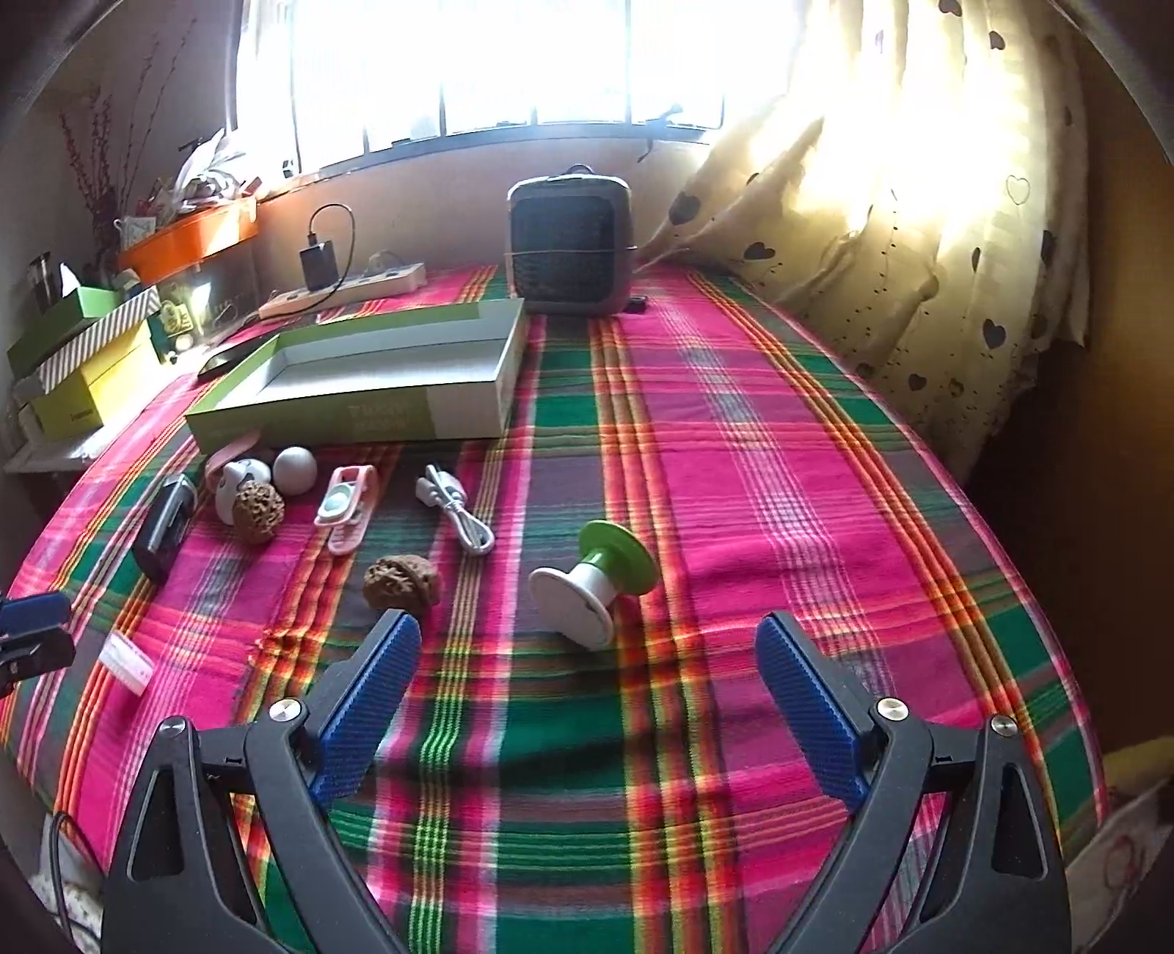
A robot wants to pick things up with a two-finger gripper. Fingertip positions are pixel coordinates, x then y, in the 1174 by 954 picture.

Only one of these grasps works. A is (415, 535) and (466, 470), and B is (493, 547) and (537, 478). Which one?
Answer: A

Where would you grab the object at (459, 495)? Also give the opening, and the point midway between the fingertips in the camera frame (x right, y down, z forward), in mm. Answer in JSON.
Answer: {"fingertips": [[418, 559], [484, 470]], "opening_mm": 61, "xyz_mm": [-59, 9, 198]}

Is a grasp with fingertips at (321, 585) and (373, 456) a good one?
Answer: Yes

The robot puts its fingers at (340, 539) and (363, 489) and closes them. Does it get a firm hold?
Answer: No

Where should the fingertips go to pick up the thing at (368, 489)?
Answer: [[312, 580], [390, 456]]

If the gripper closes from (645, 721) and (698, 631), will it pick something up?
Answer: No

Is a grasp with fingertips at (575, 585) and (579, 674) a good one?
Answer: Yes

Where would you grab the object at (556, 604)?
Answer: [[543, 666], [602, 589]]

